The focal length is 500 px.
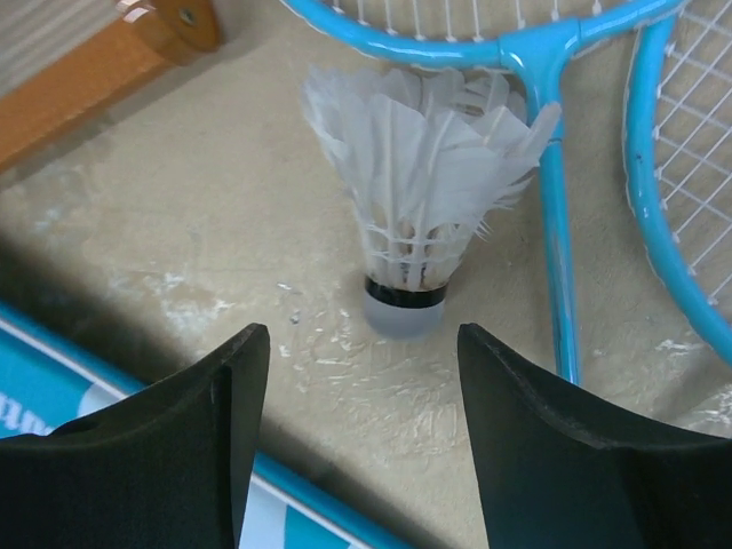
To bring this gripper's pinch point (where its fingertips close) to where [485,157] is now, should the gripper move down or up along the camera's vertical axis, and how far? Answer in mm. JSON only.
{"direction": "up", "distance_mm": 46}

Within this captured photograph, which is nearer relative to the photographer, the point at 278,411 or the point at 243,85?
the point at 243,85

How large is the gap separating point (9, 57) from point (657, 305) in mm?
263

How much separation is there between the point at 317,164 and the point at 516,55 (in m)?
0.07

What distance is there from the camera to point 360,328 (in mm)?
182

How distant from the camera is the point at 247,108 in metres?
0.18

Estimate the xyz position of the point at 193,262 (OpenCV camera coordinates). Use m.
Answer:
(-0.069, -0.005, 0.200)

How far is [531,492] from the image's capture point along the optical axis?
83mm

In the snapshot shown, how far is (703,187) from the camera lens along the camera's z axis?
0.14 meters

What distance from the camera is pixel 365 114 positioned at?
0.401ft

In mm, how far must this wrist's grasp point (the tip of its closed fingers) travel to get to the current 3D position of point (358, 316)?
32

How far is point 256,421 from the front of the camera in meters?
0.13

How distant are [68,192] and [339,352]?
0.14 m

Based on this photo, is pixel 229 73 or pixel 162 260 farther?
pixel 162 260

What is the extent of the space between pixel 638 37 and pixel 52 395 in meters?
0.24

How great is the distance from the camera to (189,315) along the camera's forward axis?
0.672 ft

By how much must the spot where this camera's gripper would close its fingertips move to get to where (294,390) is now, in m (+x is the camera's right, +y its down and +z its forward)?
(-0.027, 0.028, 0.046)

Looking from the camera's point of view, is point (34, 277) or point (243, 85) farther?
point (34, 277)

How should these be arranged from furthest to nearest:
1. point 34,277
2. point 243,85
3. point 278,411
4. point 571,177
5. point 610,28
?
point 34,277
point 278,411
point 243,85
point 571,177
point 610,28

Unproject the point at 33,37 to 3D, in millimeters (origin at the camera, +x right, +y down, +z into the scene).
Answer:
(-135, -96, 201)

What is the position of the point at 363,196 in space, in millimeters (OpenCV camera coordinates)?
(-1, -20, 131)

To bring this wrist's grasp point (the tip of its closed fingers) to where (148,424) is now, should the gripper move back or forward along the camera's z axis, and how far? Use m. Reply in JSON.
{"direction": "back", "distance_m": 0.075}

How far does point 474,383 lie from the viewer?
0.409ft

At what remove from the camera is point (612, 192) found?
0.15 meters

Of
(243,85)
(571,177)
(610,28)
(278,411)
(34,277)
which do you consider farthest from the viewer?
(34,277)

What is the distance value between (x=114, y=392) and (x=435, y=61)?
0.543 ft

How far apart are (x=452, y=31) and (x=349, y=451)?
0.15 m
